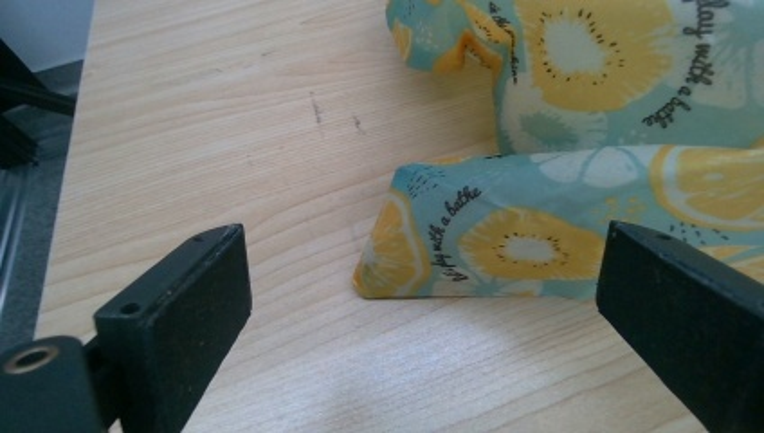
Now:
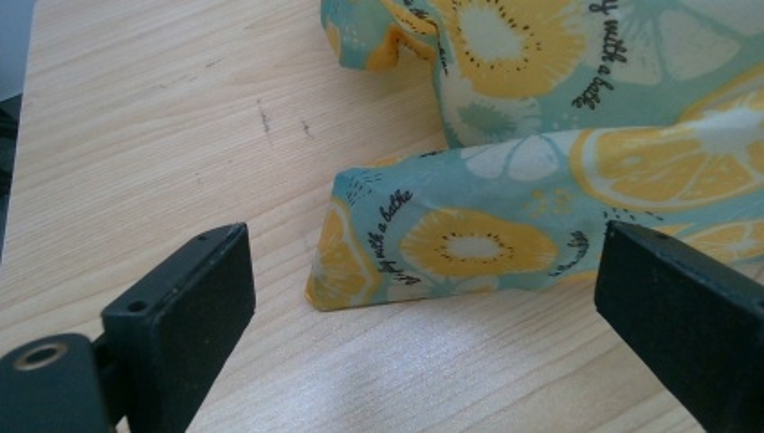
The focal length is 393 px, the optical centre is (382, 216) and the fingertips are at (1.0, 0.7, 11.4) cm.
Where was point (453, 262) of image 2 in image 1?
[505, 263]
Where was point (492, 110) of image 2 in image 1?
[557, 121]
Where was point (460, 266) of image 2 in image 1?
[510, 267]
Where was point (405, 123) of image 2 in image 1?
[455, 128]
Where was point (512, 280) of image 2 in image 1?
[556, 287]
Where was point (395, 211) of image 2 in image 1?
[461, 207]
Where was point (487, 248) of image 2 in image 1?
[543, 251]
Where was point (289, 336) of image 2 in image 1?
[332, 319]
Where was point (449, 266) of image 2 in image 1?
[500, 266]
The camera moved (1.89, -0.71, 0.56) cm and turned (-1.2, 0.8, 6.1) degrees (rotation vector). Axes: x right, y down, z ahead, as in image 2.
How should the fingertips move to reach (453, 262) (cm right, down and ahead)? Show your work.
In image 1: (505, 263)
Lens distortion: small
With the camera's turn undone = (505, 263) rotated by (1.2, -0.8, -6.1) degrees = (503, 242)
Disparity in x = 503 - 453 = 50 px
Pixels from centre = 503 - 382 = 121 px
Depth = (focal length × move right - pixels from centre × move ahead) / disparity = (393 × 1.89 - 121 × 0.56) / 50 = (742.77 - 67.76) / 50 = 675.01 / 50 = 13.5 cm
Right of the camera = (x - centre x) × depth / focal length = (453 - 382) × 13.5 / 393 = 2.4 cm
Down from the camera = (y - centre y) × depth / focal length = (262 - 216) × 13.5 / 393 = 1.6 cm
From the fingertips = (right, down, depth) - fingertips = (2.4, 1.6, 13.5) - (1.0, 0.7, 11.4) = (1.4, 0.9, 2.1) cm
Between the fingers? no
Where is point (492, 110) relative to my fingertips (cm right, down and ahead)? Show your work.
In image 1: (557, 121)
Lens distortion: small
With the camera's turn undone = (557, 121) rotated by (1.2, -0.8, -6.1) degrees = (540, 95)
Disparity in x = 540 - 492 = 48 px
Pixels from centre = 540 - 382 = 158 px
Depth = (focal length × move right - pixels from centre × move ahead) / disparity = (393 × 1.89 - 158 × 0.56) / 48 = (742.77 - 88.48) / 48 = 654.29 / 48 = 13.6 cm
Right of the camera = (x - centre x) × depth / focal length = (492 - 382) × 13.6 / 393 = 3.8 cm
Down from the camera = (y - centre y) × depth / focal length = (110 - 216) × 13.6 / 393 = -3.7 cm
From the fingertips = (right, down, depth) - fingertips = (3.8, -3.7, 13.6) - (1.0, 0.7, 11.4) = (2.8, -4.4, 2.2) cm
Between the fingers? no
